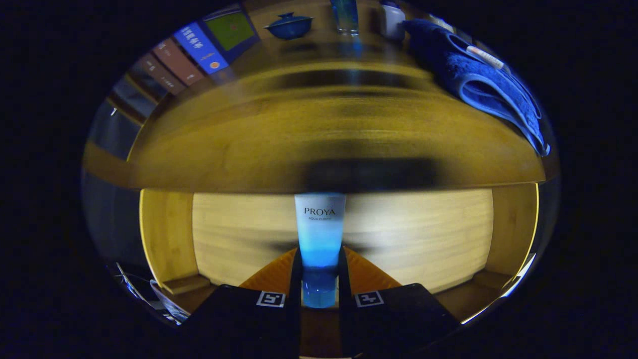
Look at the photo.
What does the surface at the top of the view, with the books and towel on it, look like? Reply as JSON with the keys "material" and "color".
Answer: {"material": "wood or wood-look", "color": "yellowish brown"}
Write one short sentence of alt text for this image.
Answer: A fisheye view of a gripper holding a white and blue PROYA tube in front of a wooden surface with books, a blue cloth and other items.
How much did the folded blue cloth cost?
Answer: The photo doesn't show what the cloth cost, so I can't tell.
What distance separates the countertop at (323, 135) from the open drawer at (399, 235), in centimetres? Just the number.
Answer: 13.8
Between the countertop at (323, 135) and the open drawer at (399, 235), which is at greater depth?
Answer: open drawer
